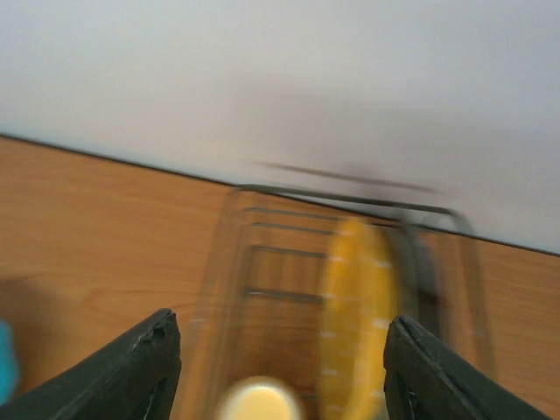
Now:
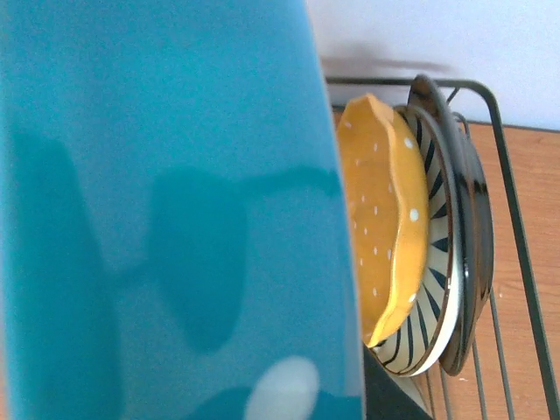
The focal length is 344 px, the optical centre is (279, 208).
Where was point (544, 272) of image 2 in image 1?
[529, 387]
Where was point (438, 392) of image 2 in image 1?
out of view
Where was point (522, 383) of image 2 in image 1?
out of view
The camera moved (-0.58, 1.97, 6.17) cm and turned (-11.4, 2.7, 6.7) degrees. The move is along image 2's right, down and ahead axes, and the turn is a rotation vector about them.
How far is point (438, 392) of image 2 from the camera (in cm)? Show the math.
Same point in image 1: out of view, so can't triangulate
Depth by eye ≈ 33.0 cm
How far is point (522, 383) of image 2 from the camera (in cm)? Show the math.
Same point in image 1: out of view, so can't triangulate
Depth by eye ≈ 33.6 cm
